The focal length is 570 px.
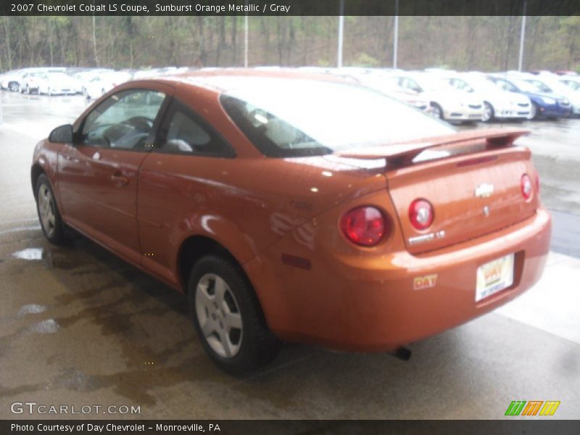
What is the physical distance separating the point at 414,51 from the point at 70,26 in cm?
607

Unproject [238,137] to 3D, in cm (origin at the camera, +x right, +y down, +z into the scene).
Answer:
(-25, -39, 280)

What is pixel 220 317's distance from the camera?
2871mm

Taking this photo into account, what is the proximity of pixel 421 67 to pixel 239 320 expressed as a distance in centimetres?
844

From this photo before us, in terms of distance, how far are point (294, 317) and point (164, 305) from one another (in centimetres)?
158

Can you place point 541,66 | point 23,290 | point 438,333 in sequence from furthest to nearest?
point 541,66 → point 23,290 → point 438,333

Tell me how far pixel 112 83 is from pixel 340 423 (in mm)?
9188

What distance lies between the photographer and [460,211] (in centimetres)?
246

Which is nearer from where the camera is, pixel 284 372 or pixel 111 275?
pixel 284 372

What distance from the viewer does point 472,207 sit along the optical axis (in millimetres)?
2508

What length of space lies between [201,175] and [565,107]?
6247mm

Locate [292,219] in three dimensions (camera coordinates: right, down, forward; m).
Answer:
(0.01, 0.01, 2.41)

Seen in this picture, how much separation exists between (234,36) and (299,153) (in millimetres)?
8529

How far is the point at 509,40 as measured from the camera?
6934 mm

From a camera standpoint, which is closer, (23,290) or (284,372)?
(284,372)

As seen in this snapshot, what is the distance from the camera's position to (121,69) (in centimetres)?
1045

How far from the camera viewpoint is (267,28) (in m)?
10.3

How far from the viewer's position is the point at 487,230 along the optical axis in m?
2.59

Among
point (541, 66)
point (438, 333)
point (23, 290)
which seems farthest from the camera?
point (541, 66)

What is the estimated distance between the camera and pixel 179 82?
11.0 feet

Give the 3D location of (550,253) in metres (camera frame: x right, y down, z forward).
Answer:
(2.21, 0.30, 4.84)

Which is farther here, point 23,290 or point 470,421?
point 23,290

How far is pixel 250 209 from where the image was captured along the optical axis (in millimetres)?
2584
